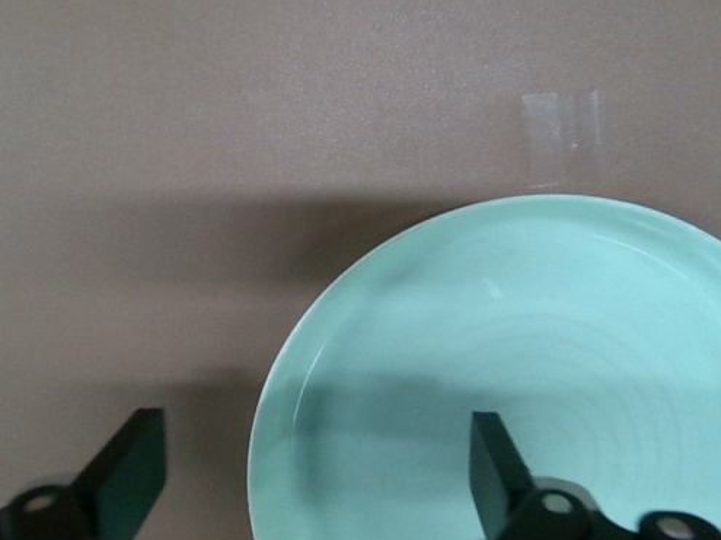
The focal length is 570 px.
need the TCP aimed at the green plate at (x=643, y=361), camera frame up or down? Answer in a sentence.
From the wrist cam's viewpoint, getting the tool on the green plate means going up.
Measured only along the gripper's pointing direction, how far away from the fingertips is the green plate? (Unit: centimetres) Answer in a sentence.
The axial distance from the jaws to the green plate is 2.2 centimeters.
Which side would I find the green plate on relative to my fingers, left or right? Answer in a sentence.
To bring the tool in line with the green plate, nudge it right.
